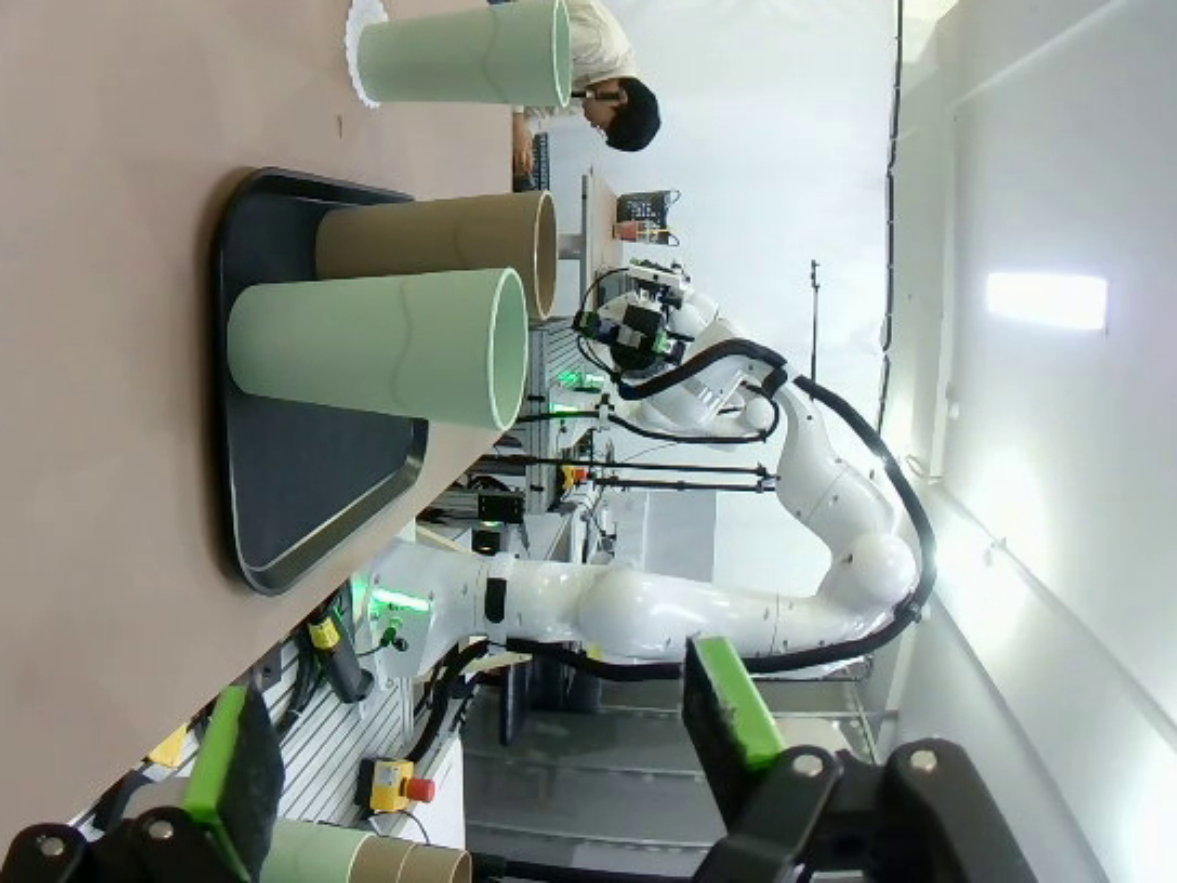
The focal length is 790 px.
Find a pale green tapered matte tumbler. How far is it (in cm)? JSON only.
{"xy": [429, 347], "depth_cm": 37.1}
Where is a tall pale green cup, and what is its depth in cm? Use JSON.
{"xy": [487, 55], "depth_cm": 53.5}
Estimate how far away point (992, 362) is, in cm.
312.5
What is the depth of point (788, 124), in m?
3.112
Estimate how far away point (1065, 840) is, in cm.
198.2
